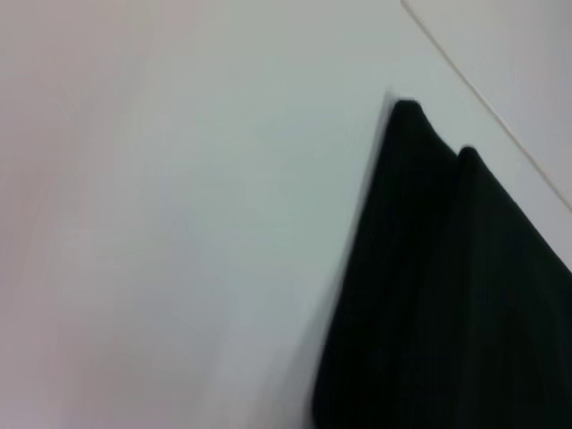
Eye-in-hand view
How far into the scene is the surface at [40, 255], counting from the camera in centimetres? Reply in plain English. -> Close to 15.0 cm.
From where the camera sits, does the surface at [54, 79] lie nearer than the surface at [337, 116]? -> yes
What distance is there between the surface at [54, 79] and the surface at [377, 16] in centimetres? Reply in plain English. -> Best guess: 19.1 cm.
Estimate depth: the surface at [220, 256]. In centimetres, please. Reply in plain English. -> The depth is 19.1 cm.
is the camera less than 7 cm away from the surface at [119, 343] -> no
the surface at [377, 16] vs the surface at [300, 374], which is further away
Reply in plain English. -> The farther one is the surface at [377, 16].
